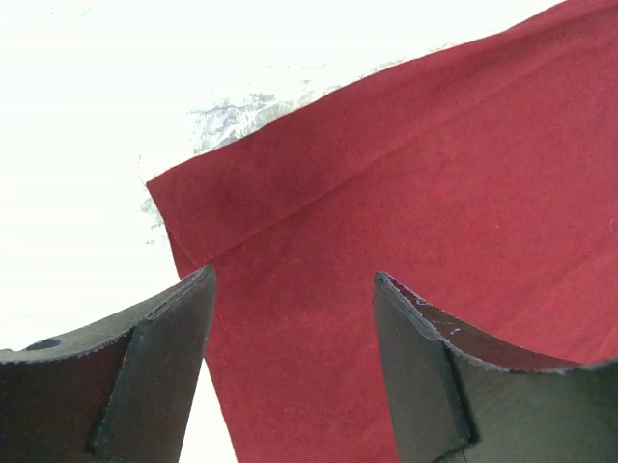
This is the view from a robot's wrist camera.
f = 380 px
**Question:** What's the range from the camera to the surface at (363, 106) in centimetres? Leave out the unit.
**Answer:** 24.5

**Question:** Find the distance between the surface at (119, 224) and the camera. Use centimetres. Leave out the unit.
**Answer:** 23.0

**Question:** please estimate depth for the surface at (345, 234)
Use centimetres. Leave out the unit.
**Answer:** 26.5

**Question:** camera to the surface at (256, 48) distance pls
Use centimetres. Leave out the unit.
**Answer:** 22.4

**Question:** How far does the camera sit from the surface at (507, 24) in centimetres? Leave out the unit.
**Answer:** 25.6

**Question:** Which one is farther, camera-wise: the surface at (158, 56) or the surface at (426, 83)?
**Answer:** surface at (426, 83)

